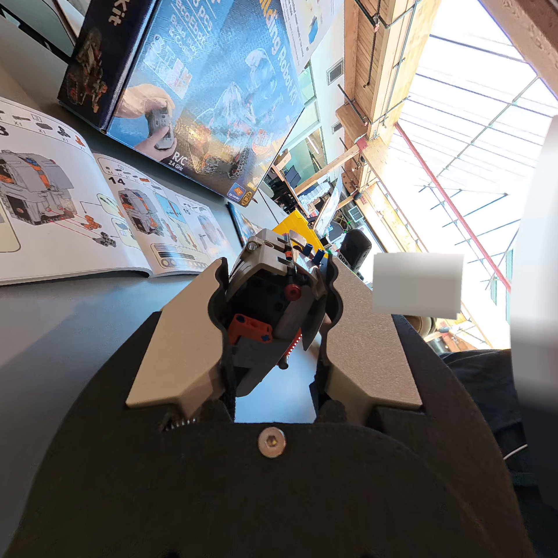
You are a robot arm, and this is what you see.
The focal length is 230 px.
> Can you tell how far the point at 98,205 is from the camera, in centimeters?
16.1 cm
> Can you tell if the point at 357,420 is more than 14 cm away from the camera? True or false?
false
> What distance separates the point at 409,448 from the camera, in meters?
0.052 m
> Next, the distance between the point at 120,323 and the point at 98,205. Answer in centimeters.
8.3 cm
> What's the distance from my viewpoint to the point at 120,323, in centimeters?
14.6 cm
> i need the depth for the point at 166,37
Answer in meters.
0.194 m
